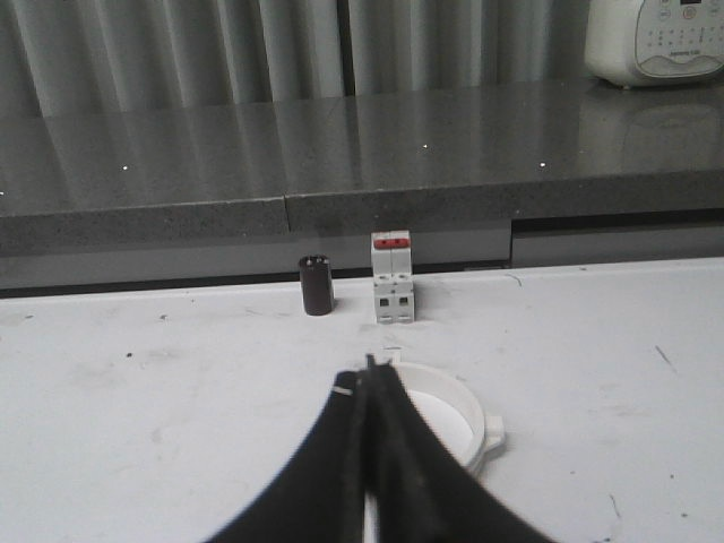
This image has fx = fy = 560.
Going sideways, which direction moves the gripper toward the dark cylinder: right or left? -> left
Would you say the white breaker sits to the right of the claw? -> yes
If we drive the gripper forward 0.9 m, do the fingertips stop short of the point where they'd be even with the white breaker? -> no
